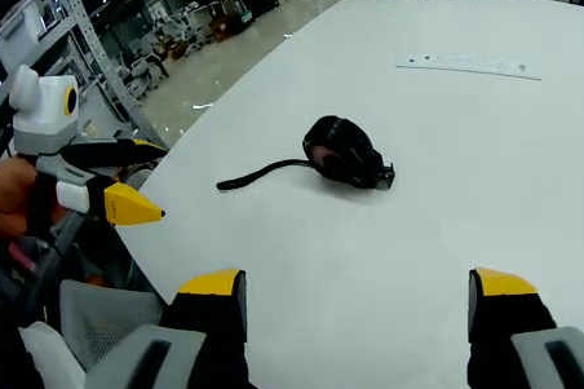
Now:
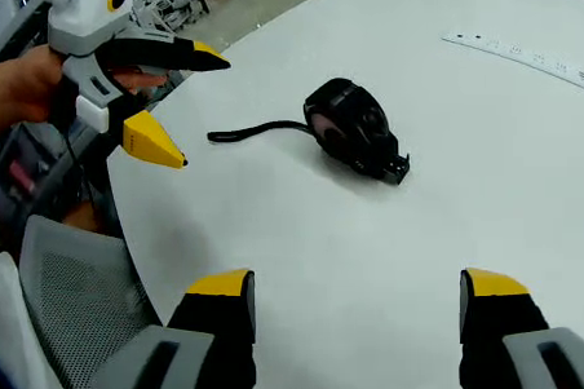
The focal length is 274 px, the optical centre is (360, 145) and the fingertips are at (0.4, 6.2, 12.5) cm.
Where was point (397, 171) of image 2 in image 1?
[386, 178]
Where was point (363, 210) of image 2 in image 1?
[367, 214]
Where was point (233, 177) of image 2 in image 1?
[248, 217]
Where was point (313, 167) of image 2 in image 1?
[318, 192]
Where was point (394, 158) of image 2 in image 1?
[381, 169]
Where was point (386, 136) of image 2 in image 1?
[372, 153]
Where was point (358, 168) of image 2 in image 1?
[356, 183]
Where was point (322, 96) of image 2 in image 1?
[317, 132]
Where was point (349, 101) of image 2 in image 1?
[340, 131]
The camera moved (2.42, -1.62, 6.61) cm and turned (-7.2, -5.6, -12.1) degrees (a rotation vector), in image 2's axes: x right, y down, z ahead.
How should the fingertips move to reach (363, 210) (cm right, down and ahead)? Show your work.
In image 1: (367, 214)
Lens distortion: small
With the camera's turn undone = (367, 214) rotated by (7.2, 5.6, 12.1) degrees = (382, 182)
Parallax in y = 182 − 210 = -28 px
Pixels from centre = 182 − 145 = 37 px
Depth = (focal length × move down − pixels from centre × move ahead) / parallax = (274 × (-1.62) − 37 × 6.61) / (-28) = (-443.88 − 244.57) / (-28) = -688.45 / (-28) = 24.6 cm
Right of the camera = (x − centre x) × depth / focal length = (363 − 360) × 24.6 / 274 = 0.3 cm
Down from the camera = (y − centre y) × depth / focal length = (210 − 145) × 24.6 / 274 = 5.8 cm
Offset = (right, down, depth) − fingertips = (0.3, 5.8, 24.6) − (0.4, 6.2, 12.5) = (-0.1, -0.4, 12.1) cm
If I closed now, would that point be between the fingertips? no
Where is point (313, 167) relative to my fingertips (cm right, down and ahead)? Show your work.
In image 1: (318, 192)
Lens distortion: small
With the camera's turn undone = (318, 192) rotated by (7.2, 5.6, 12.1) degrees = (340, 150)
Parallax in x = 340 − 313 = 27 px
Pixels from centre = 340 − 360 = -20 px
Depth = (focal length × move right − pixels from centre × move ahead) / parallax = (274 × 2.42 − (-20) × 6.61) / 27 = (663.08 − (-132.2)) / 27 = 795.28 / 27 = 29.5 cm
Right of the camera = (x − centre x) × depth / focal length = (313 − 360) × 29.5 / 274 = -5.1 cm
Down from the camera = (y − centre y) × depth / focal length = (167 − 145) × 29.5 / 274 = 2.4 cm
Offset = (right, down, depth) − fingertips = (-5.1, 2.4, 29.5) − (0.4, 6.2, 12.5) = (-5.5, -3.8, 17.0) cm
If I closed now, would that point be between the fingertips? no
